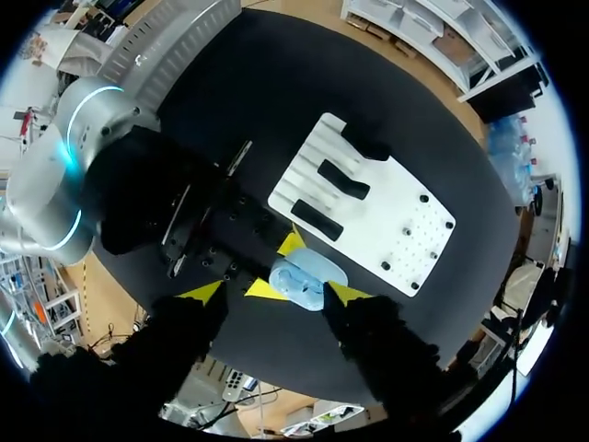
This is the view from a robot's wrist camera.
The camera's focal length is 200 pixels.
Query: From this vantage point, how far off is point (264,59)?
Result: Roughly 24.6 cm from the viewpoint.
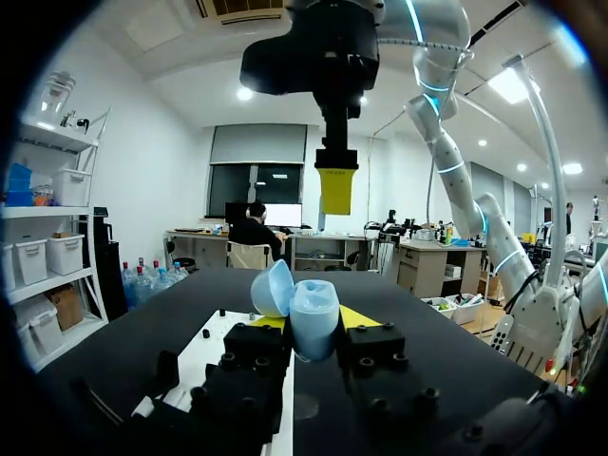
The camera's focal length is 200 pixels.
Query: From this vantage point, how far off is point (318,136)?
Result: Roughly 281.1 cm from the viewpoint.
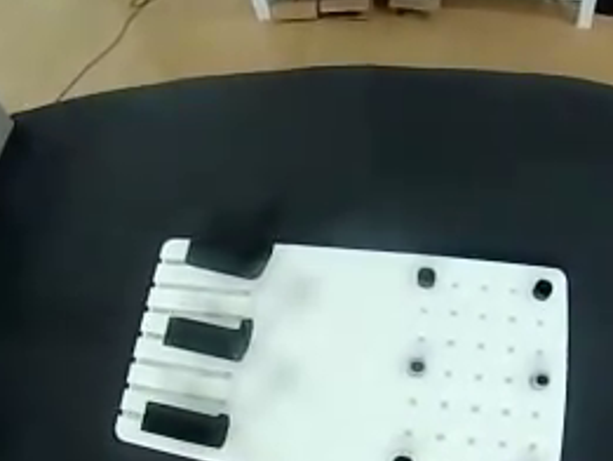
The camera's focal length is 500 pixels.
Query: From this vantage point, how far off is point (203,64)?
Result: Roughly 166.7 cm from the viewpoint.
